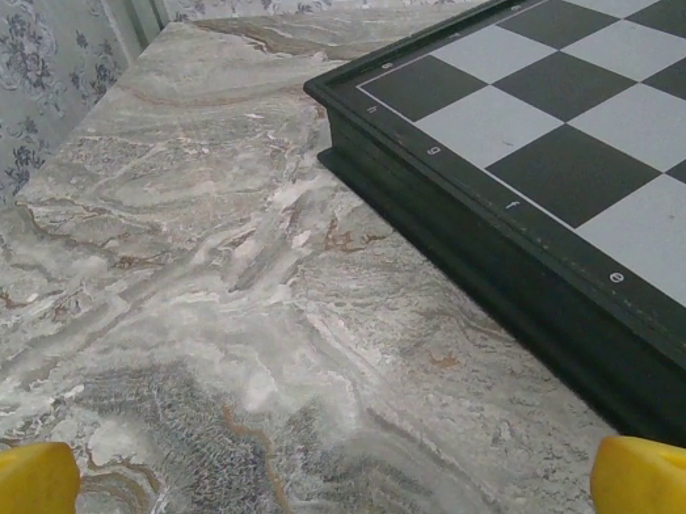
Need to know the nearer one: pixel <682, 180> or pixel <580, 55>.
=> pixel <682, 180>
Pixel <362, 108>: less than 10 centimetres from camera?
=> nope
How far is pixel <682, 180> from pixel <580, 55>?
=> 8.5 centimetres
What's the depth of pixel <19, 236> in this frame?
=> 25.8 centimetres
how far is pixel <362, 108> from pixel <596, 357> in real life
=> 13.2 centimetres
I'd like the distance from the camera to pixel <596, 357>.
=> 15.6 centimetres
